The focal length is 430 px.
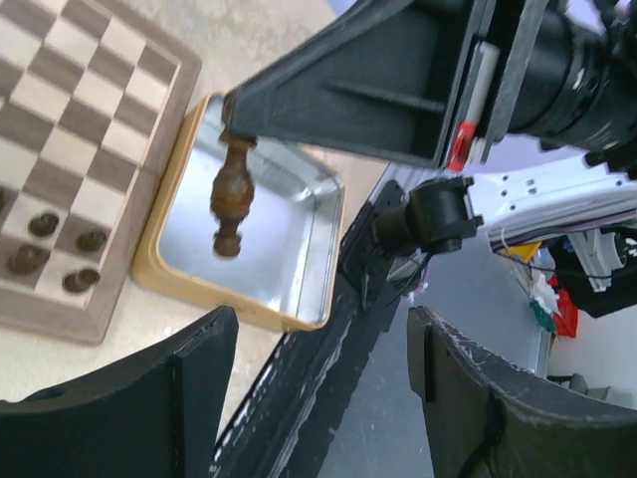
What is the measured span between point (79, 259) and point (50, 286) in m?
0.03

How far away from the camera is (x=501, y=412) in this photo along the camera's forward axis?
0.212 ft

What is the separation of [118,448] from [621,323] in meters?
3.24

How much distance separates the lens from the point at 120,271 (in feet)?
1.09

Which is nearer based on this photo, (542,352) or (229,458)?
(229,458)

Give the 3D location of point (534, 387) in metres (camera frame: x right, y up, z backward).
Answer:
(0.040, -0.027, -0.075)

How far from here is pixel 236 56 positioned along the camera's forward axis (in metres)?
0.50

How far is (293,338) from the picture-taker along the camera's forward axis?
45.6 centimetres

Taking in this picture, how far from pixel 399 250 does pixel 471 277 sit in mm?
261

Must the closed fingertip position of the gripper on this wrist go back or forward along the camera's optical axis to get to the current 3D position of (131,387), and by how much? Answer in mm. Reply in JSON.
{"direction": "back", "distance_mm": 69}

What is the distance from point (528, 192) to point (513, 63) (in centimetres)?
34.2

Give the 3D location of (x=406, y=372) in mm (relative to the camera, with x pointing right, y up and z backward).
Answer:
(118, -178, -561)

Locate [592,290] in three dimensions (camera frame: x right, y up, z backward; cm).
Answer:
(93.1, -17.4, -137.8)

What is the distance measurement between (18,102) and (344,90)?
0.27 m

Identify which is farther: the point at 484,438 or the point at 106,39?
the point at 106,39

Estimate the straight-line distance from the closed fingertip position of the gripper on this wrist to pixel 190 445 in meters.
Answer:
0.06

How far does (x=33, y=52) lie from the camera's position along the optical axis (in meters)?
0.33

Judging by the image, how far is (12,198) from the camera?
11.74 inches

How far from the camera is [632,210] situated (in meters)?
0.64

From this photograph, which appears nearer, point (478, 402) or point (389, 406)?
point (478, 402)

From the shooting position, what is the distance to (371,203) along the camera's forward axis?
1.986 ft

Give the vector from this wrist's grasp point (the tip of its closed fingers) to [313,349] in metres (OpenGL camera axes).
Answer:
(-0.009, -0.094, -0.321)

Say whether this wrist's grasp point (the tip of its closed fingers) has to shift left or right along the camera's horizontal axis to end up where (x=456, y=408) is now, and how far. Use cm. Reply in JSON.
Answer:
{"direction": "right", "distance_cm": 2.7}

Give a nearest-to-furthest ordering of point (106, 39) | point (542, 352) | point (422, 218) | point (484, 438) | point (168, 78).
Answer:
point (484, 438), point (106, 39), point (168, 78), point (422, 218), point (542, 352)

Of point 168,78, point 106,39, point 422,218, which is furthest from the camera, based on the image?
point 422,218

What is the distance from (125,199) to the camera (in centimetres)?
34.9

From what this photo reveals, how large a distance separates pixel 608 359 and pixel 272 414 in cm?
274.1
